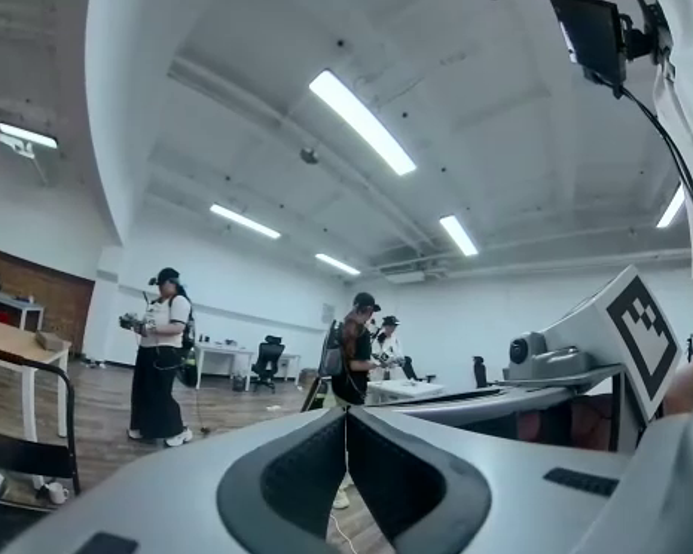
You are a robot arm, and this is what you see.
| dist the surface at x=133, y=354 to the surface at x=326, y=152 | 4.65 meters |
| the surface at x=272, y=407 depth estimate | 2.97 meters |
| distance camera to the surface at x=133, y=354 | 2.97 meters |
| camera depth of the surface at x=490, y=211 | 3.52 meters |
